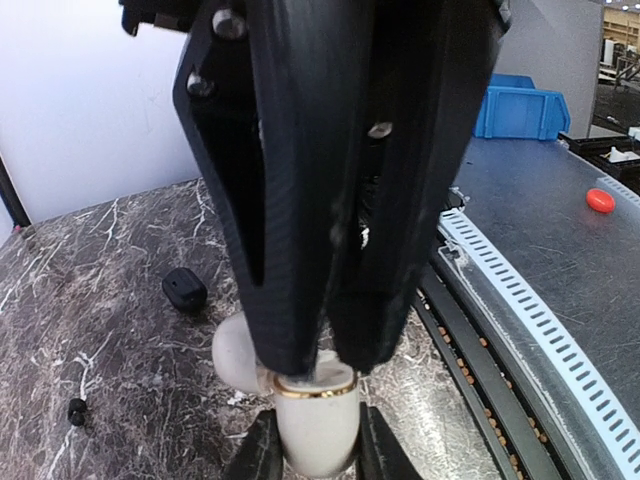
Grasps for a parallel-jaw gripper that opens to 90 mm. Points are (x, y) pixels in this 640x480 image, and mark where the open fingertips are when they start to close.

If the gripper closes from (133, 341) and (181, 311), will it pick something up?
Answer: No

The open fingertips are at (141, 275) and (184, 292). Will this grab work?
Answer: No

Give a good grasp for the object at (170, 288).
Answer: [[163, 309], [209, 280]]

